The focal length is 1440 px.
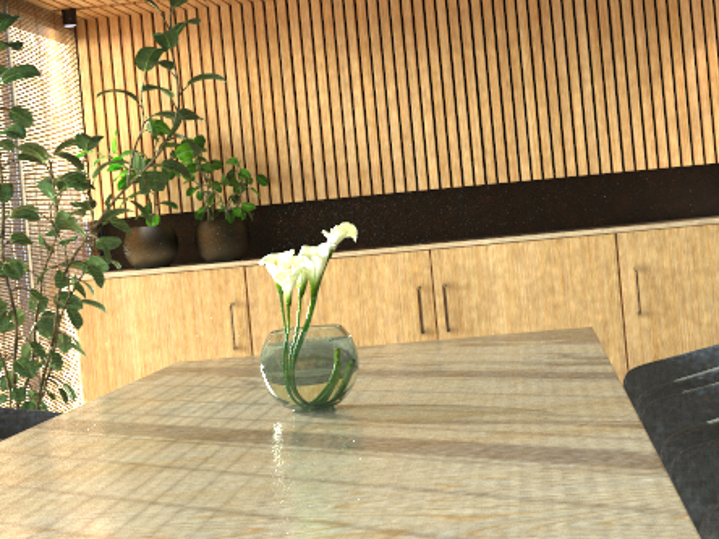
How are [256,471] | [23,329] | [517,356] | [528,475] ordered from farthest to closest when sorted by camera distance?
[23,329], [517,356], [256,471], [528,475]

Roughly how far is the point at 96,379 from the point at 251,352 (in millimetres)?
1062

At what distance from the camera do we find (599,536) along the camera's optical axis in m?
2.34

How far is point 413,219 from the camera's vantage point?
1024 cm

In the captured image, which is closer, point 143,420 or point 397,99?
point 143,420

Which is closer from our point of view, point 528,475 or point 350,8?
point 528,475

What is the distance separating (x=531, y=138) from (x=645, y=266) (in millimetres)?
1286

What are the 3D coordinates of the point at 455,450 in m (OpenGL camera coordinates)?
(0.22, -0.42, -3.31)

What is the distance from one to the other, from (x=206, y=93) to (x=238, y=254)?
1230mm

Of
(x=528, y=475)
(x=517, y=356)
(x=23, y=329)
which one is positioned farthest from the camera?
(x=23, y=329)

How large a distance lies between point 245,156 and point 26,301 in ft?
7.10

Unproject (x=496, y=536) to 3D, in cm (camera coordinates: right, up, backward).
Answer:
(23, -45, -242)

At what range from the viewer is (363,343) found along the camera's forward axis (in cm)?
951

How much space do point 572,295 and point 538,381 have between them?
4.97 meters

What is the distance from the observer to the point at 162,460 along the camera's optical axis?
3605 millimetres

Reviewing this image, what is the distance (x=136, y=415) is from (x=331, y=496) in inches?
70.1

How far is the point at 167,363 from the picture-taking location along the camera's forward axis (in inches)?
381

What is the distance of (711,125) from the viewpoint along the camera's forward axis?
32.0ft

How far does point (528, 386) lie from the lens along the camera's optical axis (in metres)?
4.35

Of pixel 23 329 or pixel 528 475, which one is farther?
pixel 23 329

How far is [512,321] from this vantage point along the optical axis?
30.8 ft

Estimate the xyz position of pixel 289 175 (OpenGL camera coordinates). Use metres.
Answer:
(-0.49, 0.66, -10.13)

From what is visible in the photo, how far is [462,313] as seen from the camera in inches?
371
